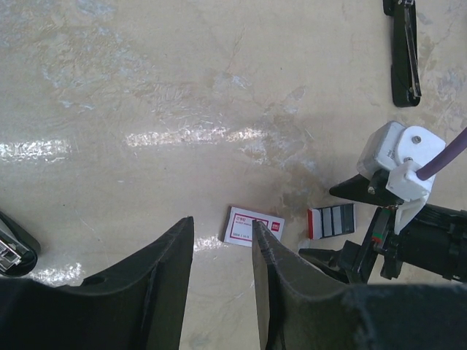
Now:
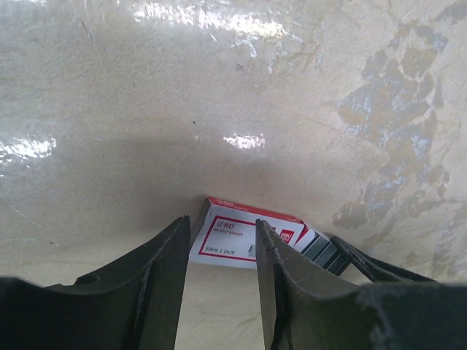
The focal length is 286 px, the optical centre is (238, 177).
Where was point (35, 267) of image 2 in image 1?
[90, 256]
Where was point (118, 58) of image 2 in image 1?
[126, 144]
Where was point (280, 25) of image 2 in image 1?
[199, 118]
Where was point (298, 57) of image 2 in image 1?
[212, 130]
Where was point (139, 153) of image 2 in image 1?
[139, 187]
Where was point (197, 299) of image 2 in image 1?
hidden
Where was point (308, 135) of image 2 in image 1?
[230, 168]
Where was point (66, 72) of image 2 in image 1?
[105, 153]
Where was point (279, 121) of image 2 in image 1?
[211, 162]
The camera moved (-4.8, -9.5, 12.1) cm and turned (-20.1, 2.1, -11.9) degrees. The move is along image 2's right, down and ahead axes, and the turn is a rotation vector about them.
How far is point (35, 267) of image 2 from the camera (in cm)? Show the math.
In image 1: (90, 256)
Lens distortion: small
With the camera's turn undone = (90, 256) rotated by (20.1, -2.1, 11.9) degrees = (76, 122)
Parallax in y = 122 - 267 = -145 px
Pixels from centre = 122 - 177 = -55 px
Depth = (focal length × move down - pixels from centre × move ahead) / parallax = (286 × (-9.5) - (-55) × 12.1) / (-145) = (-2717 - (-665.5)) / (-145) = -2051.5 / (-145) = 14.1 cm
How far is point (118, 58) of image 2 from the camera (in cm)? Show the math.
In image 1: (126, 144)
Lens distortion: small
With the camera's turn undone = (126, 144) rotated by (20.1, -2.1, 11.9) degrees = (120, 4)
Parallax in y = 4 - 58 = -54 px
Pixels from centre = 4 - 177 = -173 px
Depth = (focal length × move down - pixels from centre × move ahead) / parallax = (286 × (-9.5) - (-173) × 12.1) / (-54) = (-2717 - (-2093.3)) / (-54) = -623.7 / (-54) = 11.6 cm
